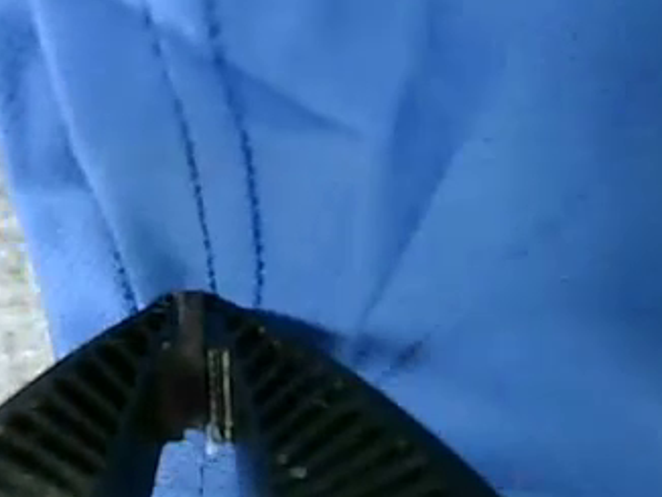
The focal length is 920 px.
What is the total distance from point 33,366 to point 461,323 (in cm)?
6.2

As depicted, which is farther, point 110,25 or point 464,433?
point 464,433

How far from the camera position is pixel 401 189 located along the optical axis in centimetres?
12.0

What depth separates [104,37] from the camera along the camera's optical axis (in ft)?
0.348

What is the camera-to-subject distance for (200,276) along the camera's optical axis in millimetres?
123

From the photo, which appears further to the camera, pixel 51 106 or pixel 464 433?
pixel 464 433

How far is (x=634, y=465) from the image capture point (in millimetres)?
140

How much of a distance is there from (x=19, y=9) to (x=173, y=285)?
41mm

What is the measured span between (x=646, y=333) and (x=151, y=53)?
0.249ft

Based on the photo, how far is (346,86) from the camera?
0.112m

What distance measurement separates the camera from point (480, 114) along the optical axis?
116mm

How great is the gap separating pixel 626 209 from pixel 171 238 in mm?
59

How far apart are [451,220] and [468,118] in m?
0.014

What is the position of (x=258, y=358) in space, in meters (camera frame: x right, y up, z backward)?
(-0.009, -0.013, -0.114)

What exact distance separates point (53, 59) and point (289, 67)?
0.093ft

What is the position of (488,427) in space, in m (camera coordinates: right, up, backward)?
(0.022, -0.025, -0.136)

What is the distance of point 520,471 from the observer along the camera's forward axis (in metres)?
0.139

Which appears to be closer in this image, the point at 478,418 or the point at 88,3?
the point at 88,3

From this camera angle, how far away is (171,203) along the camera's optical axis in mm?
117

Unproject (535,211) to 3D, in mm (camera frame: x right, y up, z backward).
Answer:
(26, 5, -123)

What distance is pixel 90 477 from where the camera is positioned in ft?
0.305
